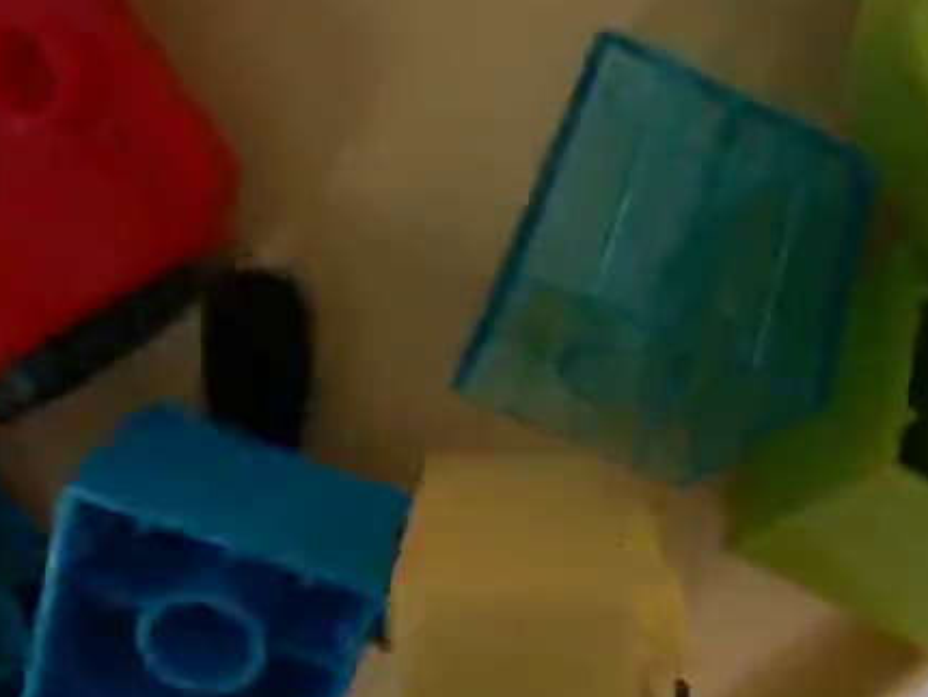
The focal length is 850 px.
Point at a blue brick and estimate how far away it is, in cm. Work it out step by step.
Position in the image: (206, 596)
Edges: (49, 555), (368, 638)
Apparent size = sqrt((368 - 49)^2 + (638 - 555)^2) = 330 px
Actual size: about 3.3 cm
Depth = focal length * actual size / apparent size = 850 * 3.3 / 330 = 8.5 cm
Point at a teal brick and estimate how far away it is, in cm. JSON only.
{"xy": [667, 253], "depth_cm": 8.4}
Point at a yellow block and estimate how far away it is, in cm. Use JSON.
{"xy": [542, 652], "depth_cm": 6.8}
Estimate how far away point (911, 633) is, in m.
0.103
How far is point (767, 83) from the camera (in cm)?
9.3
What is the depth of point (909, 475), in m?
0.076
